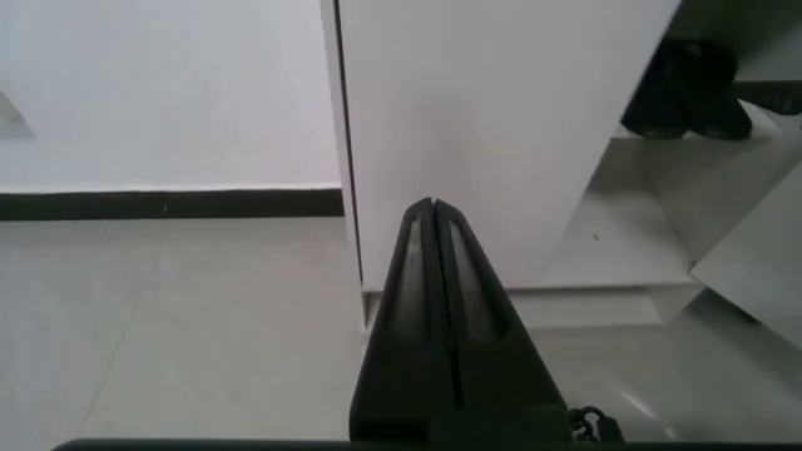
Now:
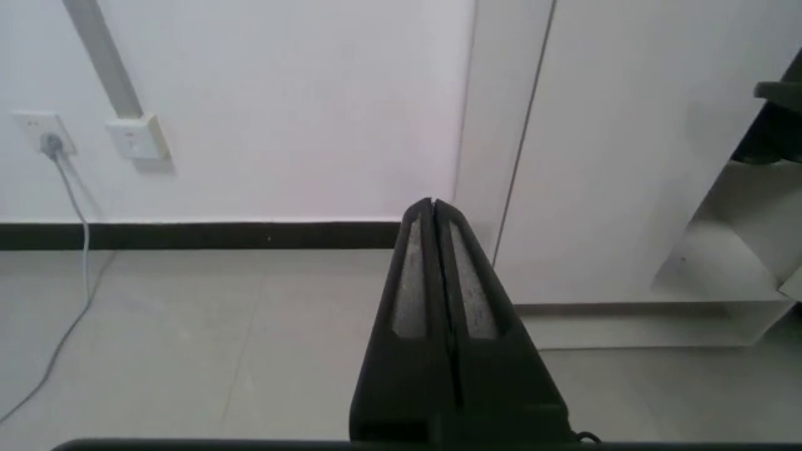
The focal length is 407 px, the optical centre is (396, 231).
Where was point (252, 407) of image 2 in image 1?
[115, 397]
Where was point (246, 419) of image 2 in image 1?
[106, 410]
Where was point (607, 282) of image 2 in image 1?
hidden
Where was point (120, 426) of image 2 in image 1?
out of view
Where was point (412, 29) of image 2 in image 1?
out of view
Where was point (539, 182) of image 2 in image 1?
[377, 161]
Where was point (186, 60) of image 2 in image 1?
out of view
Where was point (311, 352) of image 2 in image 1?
[189, 336]
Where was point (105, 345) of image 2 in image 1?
out of view
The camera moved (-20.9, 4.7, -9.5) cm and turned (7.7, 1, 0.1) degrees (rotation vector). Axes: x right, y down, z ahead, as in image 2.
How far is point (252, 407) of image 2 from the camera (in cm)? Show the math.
In image 1: (115, 397)
Lens distortion: small
Without the rotation = (115, 397) rotated by (-7.7, -1, -0.1) degrees = (85, 468)
Shift in x = 85 - 252 = -167 px
Pixels from centre = 85 - 396 = -311 px
Depth = (focal length * move right - pixels from centre * move ahead) / shift = (407 * (-20.9) - (-311) * (-9.5)) / (-167) = (-8506.3 - 2954.5) / (-167) = -11460.8 / (-167) = 68.6 cm
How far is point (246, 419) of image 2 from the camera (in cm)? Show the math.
In image 1: (106, 410)
Lens distortion: small
Without the rotation = (106, 410) rotated by (-7.7, -1, -0.1) degrees = (74, 483)
Shift in x = 74 - 246 = -172 px
Pixels from centre = 74 - 396 = -322 px
Depth = (focal length * move right - pixels from centre * move ahead) / shift = (407 * (-20.9) - (-322) * (-9.5)) / (-172) = (-8506.3 - 3059) / (-172) = -11565.3 / (-172) = 67.2 cm
